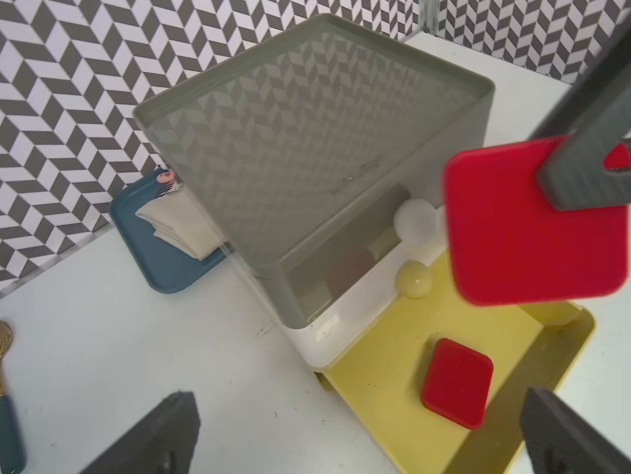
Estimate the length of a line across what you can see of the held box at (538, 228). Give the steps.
Actual size ≈ 5.1 cm
Opposite edges: (529, 141), (546, 301)
Apparent size = √((546 - 529)² + (301 - 141)²) = 161 px
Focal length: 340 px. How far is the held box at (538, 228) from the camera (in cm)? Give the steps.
Distance = focal length · actual size / apparent size = 340 · 5.1 / 161 = 10.8 cm
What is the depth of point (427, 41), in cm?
74.6
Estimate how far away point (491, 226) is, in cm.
11.8
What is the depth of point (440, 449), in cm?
29.6
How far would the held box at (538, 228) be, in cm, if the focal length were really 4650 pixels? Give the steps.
Distance = focal length · actual size / apparent size = 4650 · 5.1 / 161 = 147.3 cm
